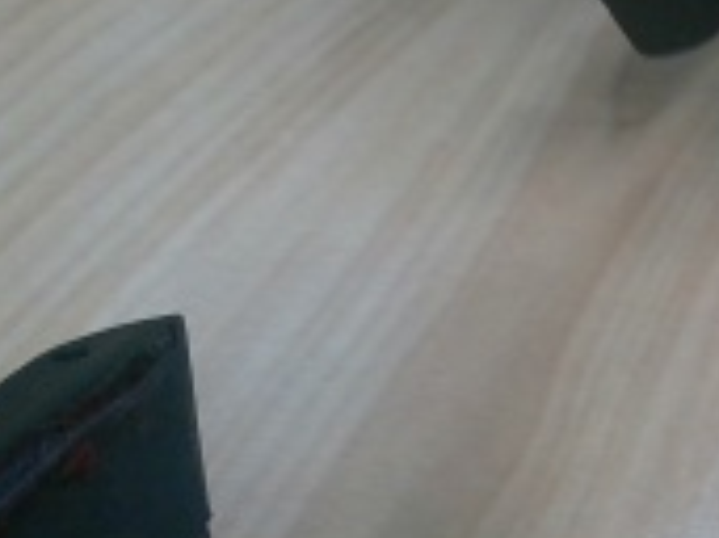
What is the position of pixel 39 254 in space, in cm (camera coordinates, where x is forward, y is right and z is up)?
(15.8, -4.9, 0.2)

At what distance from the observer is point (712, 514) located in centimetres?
12.3

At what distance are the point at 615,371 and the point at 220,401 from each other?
6.0 centimetres

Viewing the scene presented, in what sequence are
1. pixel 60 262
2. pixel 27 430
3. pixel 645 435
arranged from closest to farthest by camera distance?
pixel 27 430 < pixel 645 435 < pixel 60 262

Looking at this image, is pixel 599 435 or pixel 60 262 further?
pixel 60 262

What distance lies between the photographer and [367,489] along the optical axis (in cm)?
12.9

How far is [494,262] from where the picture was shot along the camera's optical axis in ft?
0.505

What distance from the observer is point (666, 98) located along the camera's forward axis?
0.178 metres

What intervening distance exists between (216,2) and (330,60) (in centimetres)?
2.9

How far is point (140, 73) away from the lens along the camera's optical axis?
18.5 cm

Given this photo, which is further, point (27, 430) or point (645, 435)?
point (645, 435)

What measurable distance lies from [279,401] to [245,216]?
0.121 ft

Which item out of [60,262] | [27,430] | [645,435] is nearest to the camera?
[27,430]

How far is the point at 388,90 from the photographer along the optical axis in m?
0.181

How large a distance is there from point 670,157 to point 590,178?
1.7 centimetres

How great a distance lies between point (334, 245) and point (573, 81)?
6.3cm

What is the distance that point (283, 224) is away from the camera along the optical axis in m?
0.161

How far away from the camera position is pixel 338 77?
0.184 meters

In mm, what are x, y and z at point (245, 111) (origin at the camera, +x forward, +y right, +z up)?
(178, -20, 29)

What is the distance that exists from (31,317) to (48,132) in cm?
4.0

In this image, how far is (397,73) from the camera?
184 millimetres

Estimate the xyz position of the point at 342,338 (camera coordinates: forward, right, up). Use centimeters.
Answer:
(14.5, -0.2, -1.1)

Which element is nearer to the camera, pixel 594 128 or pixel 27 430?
pixel 27 430
